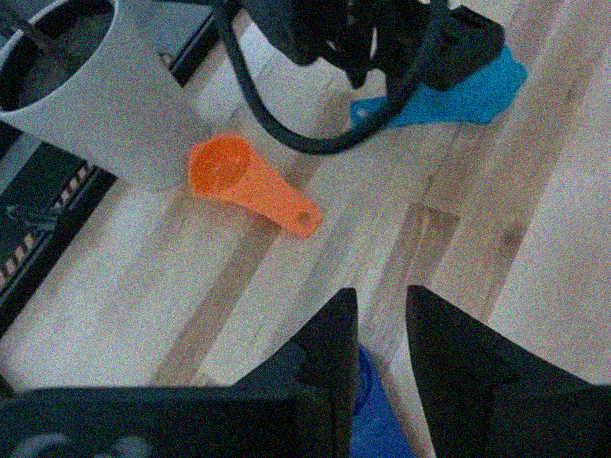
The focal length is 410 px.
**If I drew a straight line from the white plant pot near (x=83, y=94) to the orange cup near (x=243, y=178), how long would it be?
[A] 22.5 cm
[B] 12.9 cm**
[B]

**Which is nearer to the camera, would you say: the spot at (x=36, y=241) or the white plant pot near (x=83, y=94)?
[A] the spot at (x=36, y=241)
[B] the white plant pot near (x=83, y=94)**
[B]

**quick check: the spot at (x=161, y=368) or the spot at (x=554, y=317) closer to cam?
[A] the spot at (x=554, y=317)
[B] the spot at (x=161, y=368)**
[A]

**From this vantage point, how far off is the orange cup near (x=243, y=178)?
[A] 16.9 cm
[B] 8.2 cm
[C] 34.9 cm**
[C]

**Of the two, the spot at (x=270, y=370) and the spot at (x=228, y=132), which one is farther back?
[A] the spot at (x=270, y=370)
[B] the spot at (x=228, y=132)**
[B]

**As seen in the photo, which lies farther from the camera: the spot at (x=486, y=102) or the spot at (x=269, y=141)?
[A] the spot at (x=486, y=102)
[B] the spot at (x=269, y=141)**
[B]

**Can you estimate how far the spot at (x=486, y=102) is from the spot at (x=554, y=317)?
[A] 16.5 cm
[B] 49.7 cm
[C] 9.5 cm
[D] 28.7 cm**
[A]

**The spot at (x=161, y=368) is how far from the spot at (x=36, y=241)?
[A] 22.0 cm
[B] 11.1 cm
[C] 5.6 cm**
[A]

